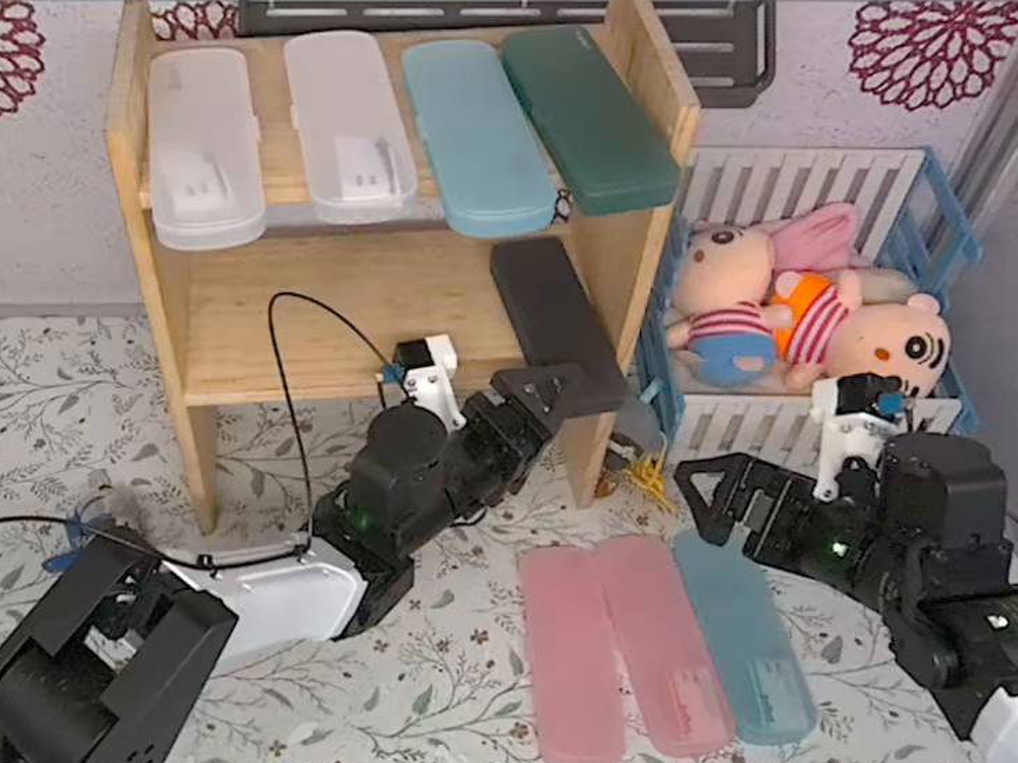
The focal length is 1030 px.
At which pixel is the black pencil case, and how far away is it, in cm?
(572, 364), 83.7 cm
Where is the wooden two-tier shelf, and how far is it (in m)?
(637, 36), 0.773 m
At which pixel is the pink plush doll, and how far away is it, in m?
(731, 316), 1.054 m
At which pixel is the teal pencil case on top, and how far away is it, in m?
(493, 180), 0.703 m
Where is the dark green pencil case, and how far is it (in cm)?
(608, 157), 71.3 cm
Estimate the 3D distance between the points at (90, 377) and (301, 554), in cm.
59.1
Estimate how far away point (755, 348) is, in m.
1.061
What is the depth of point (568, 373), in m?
0.840
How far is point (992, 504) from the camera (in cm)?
58.1
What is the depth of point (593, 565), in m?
1.012
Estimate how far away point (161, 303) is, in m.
0.793
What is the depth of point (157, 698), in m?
0.514
